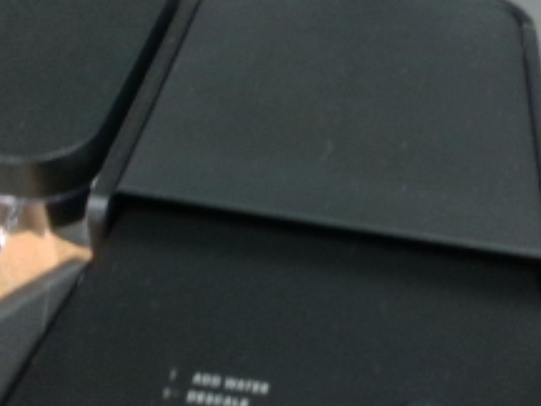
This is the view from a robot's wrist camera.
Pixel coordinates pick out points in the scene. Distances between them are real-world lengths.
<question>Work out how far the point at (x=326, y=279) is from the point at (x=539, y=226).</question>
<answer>about 5.8 centimeters</answer>
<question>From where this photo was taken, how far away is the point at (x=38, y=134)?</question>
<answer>about 20.6 centimeters</answer>
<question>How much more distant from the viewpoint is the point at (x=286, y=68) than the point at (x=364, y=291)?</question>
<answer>about 5.5 centimeters</answer>
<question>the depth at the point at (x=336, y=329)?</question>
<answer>about 16.8 centimeters</answer>
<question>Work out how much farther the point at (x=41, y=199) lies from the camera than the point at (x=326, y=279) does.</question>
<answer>about 3.0 centimeters</answer>
